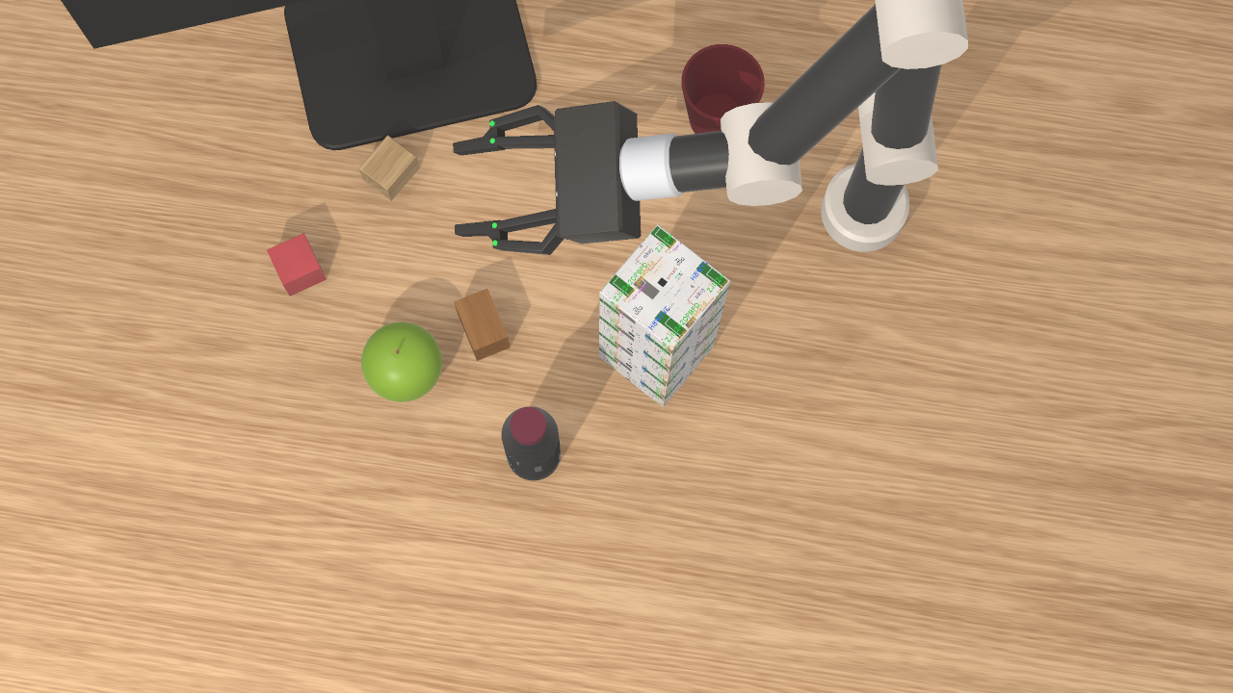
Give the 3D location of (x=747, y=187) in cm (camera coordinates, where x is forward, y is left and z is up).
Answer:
(130.6, -10.2, 12.5)

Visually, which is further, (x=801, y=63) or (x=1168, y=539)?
(x=801, y=63)

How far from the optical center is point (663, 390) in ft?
4.789

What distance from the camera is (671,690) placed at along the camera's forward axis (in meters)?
1.455

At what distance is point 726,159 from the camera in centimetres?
131.7

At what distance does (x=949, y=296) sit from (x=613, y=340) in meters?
0.334

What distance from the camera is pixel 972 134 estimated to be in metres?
1.591

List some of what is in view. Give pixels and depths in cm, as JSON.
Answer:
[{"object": "block", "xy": [389, 167], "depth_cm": 154.3}, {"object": "bottle", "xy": [531, 443], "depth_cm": 138.5}]

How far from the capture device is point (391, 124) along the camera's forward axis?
5.173 feet

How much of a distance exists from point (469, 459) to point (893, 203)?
1.459 ft

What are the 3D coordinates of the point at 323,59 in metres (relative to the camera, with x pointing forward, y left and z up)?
(1.593, 0.280, 0.274)

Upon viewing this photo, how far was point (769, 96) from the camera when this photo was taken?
1598 millimetres

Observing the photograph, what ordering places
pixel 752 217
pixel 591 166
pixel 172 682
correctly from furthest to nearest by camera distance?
pixel 752 217 > pixel 172 682 > pixel 591 166

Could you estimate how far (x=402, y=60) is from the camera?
1.553 m

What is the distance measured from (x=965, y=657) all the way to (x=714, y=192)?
0.483 m

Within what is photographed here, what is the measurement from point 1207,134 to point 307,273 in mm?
858

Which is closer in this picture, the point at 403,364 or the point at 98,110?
the point at 403,364

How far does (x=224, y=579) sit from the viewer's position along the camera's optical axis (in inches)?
58.11
